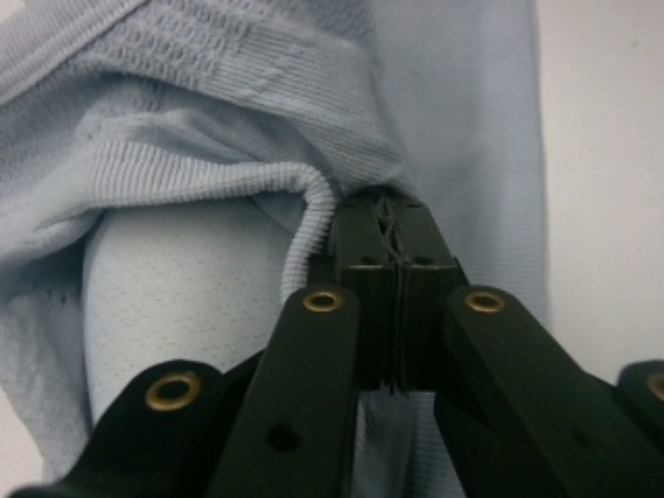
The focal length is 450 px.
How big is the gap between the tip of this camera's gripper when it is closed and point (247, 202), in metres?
0.038

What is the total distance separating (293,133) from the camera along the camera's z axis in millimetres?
112

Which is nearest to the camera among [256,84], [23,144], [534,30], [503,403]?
[503,403]

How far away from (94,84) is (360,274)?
85 mm

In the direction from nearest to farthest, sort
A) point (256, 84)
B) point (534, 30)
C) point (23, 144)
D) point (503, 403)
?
1. point (503, 403)
2. point (256, 84)
3. point (23, 144)
4. point (534, 30)

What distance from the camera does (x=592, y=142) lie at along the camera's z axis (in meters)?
0.129

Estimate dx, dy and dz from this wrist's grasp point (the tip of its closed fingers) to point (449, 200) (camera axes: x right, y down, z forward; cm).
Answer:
(2.0, -1.6, 1.4)

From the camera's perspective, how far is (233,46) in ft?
0.335

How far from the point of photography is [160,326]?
103 millimetres

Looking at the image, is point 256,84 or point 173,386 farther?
point 256,84

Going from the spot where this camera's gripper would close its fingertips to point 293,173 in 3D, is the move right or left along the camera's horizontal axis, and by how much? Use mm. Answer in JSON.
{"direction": "left", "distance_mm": 22}

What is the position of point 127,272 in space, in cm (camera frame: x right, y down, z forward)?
(-4.7, 0.6, 10.6)

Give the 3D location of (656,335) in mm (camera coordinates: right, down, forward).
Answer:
(77, 20, 103)

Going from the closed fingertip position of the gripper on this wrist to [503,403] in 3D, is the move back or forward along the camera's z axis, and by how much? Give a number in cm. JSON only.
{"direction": "back", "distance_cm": 5.4}

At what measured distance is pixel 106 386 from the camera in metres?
0.103

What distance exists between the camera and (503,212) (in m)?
0.118

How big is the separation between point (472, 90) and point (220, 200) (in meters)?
0.092

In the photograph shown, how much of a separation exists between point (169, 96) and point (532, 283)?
0.104m

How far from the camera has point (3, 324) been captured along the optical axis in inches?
4.34

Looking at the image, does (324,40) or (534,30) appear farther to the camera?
(534,30)

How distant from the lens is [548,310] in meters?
0.113

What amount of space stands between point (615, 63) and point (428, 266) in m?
0.111

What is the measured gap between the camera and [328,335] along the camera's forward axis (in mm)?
68

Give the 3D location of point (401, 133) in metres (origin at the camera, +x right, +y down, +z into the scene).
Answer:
(0.023, -0.038, 0.147)

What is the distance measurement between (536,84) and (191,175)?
0.113 meters

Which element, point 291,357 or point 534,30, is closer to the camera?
point 291,357

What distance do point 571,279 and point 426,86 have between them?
8.2cm
